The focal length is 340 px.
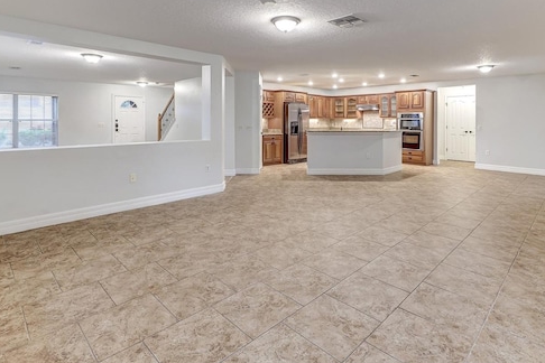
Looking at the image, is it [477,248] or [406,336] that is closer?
[406,336]

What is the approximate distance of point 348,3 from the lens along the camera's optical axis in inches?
126

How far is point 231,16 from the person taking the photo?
11.7 feet

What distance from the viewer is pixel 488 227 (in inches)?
149

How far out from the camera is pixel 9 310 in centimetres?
220

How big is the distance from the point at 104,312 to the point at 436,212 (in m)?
3.99

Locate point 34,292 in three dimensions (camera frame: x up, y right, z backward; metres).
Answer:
(-0.78, -1.67, -2.43)

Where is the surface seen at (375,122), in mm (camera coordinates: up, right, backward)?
(1953, 3377, -10911)

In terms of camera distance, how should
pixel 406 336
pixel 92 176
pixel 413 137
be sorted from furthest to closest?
pixel 413 137 > pixel 92 176 > pixel 406 336

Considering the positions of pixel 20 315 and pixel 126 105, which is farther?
pixel 126 105

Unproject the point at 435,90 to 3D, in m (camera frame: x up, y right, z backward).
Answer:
(2.66, 4.73, -9.53)

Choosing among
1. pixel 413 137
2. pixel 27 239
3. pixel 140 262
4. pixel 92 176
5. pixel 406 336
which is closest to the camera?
pixel 406 336

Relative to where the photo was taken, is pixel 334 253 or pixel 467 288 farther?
pixel 334 253

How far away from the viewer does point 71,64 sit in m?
6.64

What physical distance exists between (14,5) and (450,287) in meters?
4.65

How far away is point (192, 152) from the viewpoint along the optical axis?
5508 mm

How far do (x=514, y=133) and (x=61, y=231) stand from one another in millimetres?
9320

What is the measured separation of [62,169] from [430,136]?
29.3 feet

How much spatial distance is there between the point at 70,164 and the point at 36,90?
575 centimetres

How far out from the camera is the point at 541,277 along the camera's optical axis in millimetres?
2596

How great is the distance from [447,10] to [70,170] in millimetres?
4723

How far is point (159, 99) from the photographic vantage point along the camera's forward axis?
420 inches

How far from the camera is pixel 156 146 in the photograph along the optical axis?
16.6 feet
